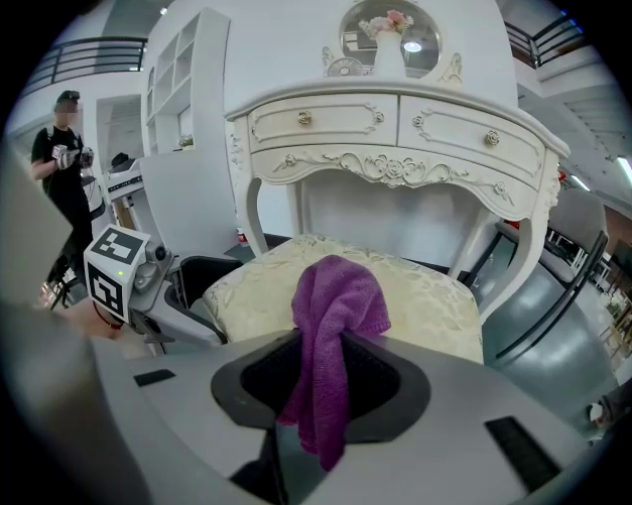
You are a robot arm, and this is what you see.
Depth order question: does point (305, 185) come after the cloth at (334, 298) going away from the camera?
Yep.

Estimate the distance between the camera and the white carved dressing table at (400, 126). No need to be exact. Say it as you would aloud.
Twenty-four centimetres.

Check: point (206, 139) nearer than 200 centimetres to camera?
Yep.

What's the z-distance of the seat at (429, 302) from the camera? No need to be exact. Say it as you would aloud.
Fifteen centimetres.

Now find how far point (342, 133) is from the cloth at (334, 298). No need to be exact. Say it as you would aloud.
Thirty-six centimetres.

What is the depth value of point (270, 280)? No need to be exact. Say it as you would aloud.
Nineteen centimetres.

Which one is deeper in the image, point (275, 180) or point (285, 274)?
Point (275, 180).

